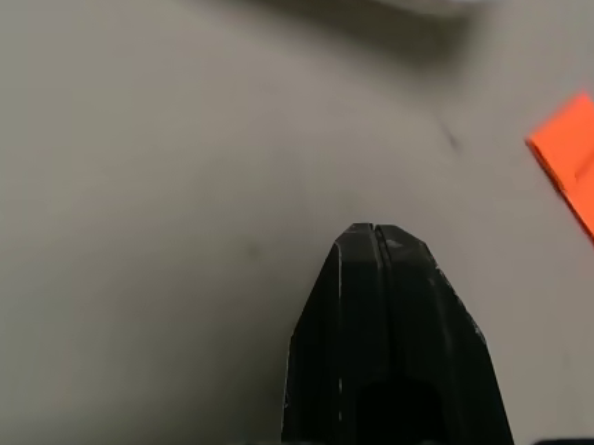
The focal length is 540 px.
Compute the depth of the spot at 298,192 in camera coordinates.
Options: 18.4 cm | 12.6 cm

12.6 cm

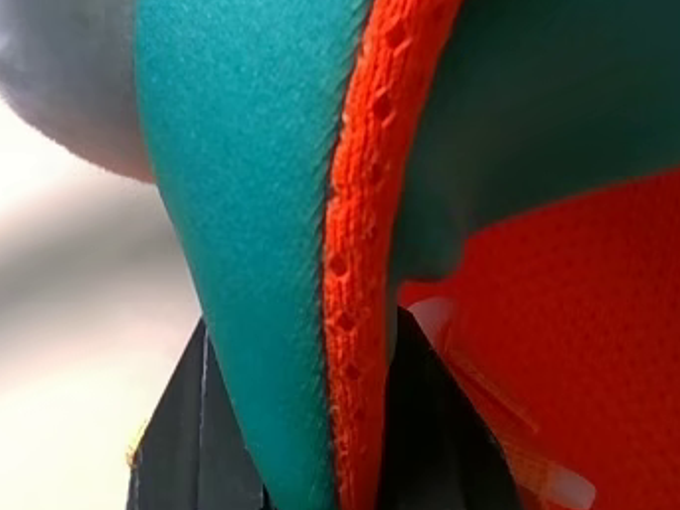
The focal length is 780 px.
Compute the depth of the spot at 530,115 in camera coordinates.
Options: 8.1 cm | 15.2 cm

8.1 cm

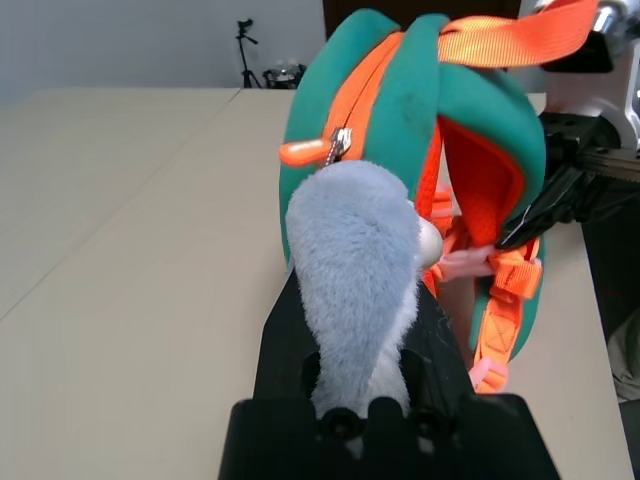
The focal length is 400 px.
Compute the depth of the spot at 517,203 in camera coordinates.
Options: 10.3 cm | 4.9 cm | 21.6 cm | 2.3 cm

21.6 cm

